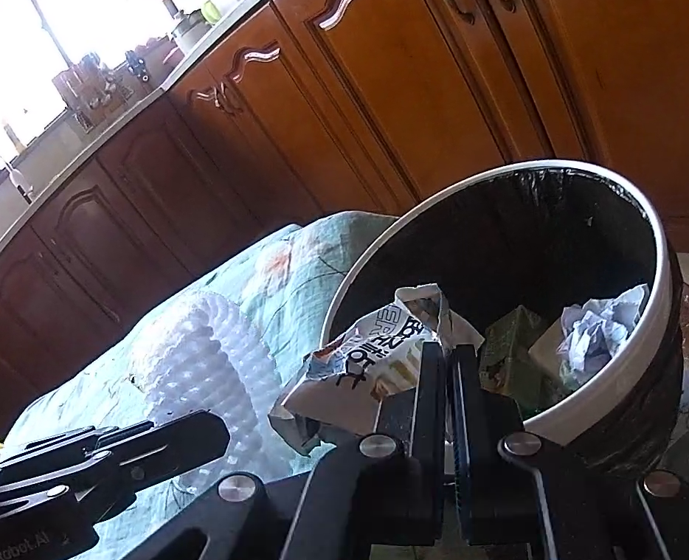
Prompt: I'd like to know the distance between the point at (73, 359) and the printed wrapper near (372, 359). A rough figure will do. Tell me briefly.
Response: Somewhere around 1.8 m.

Prompt: farther from camera: the green carton near (513, 344) than the printed wrapper near (372, 359)? Write 1 for yes and 0 for no.
Response: 1

Prompt: Could you figure out which of the point at (128, 57) and the point at (525, 453) is farther away? Tell me briefly.
Response: That would be the point at (128, 57).

Prompt: What's the distance from my viewpoint to the point at (160, 150)? A rough figure will do. Tell me briefly.
Response: I'd estimate 1.6 m.

Prompt: The point at (77, 295) is how far from the camera? A rough figure will do. Tell me briefly.
Response: It's 1.5 m away.

Prompt: How far away from the viewer does the point at (84, 247) sit? A rough figure will do. Tell me briefly.
Response: Somewhere near 1.5 m.

Prompt: What's the camera depth reading for the point at (73, 359)? A rough figure will do. Tell me briefly.
Response: Approximately 1.5 m.

